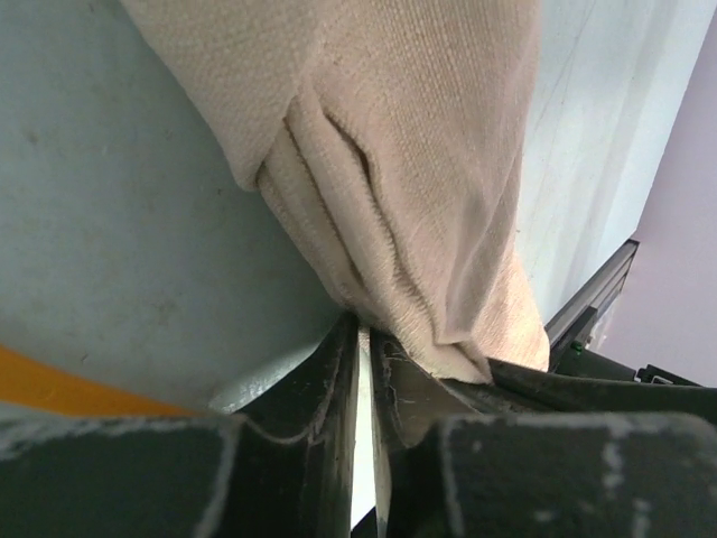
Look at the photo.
Query: How far from the camera would you say the point at (x=222, y=497) is? (in inches)
Result: 1.2 in.
Query: Can you measure the point at (x=258, y=224) to the point at (x=713, y=416)? (in inches)
Result: 4.4 in.
Query: Ranking the point at (x=2, y=117) and the point at (x=258, y=224) by distance from the camera, which comes out farther?
Result: The point at (x=258, y=224).
Query: Depth of the point at (x=713, y=416) from the viewer? (in inches)
Result: 4.2 in.
